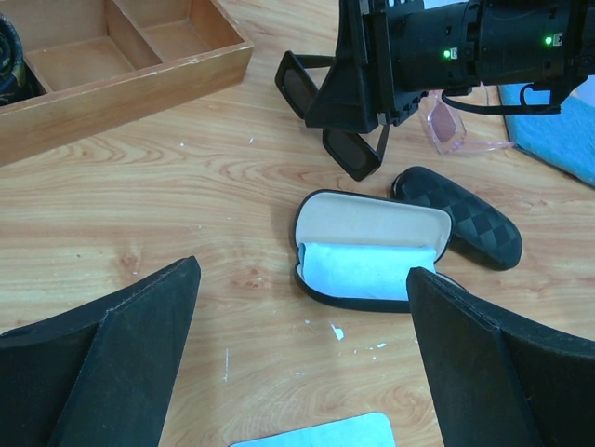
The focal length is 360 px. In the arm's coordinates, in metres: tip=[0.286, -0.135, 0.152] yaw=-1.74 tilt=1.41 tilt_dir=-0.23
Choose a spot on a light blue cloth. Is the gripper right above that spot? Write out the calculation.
Light blue cloth: pixel (373, 272)
Going straight down, the gripper lands at: (228, 340)
Offset right in the image ≈ 0.117 m
Offset up in the image ≈ 0.069 m
Image right, in the arm's axes = (cos(yaw), sin(yaw)) = (cos(-1.74), sin(-1.74)) = (-0.168, -0.986)
Image up, in the arm's axes = (-sin(yaw), cos(yaw)) = (0.986, -0.168)
Move = offset right × image right + offset up × image up = 0.117 × (-0.168, -0.986) + 0.069 × (0.986, -0.168) = (0.048, -0.127) m
Goal = tip + move = (0.286, -0.135) + (0.048, -0.127) = (0.334, -0.262) m
Distance to move = √(0.048² + (-0.127)²) = 0.136 m
Lined up (within 0.02 m)? 0.136 ≥ 0.02, so no
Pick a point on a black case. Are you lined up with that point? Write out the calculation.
Black case: pixel (486, 237)
Going straight down, the gripper lands at: (228, 340)
Offset right in the image ≈ 0.242 m
Offset up in the image ≈ 0.121 m
Image right, in the arm's axes = (cos(yaw), sin(yaw)) = (cos(-1.74), sin(-1.74)) = (-0.168, -0.986)
Image up, in the arm's axes = (-sin(yaw), cos(yaw)) = (0.986, -0.168)
Move = offset right × image right + offset up × image up = 0.242 × (-0.168, -0.986) + 0.121 × (0.986, -0.168) = (0.079, -0.259) m
Goal = tip + move = (0.286, -0.135) + (0.079, -0.259) = (0.365, -0.394) m
Distance to move = √(0.079² + (-0.259)²) = 0.271 m
Lined up (within 0.02 m)? 0.271 ≥ 0.02, so no
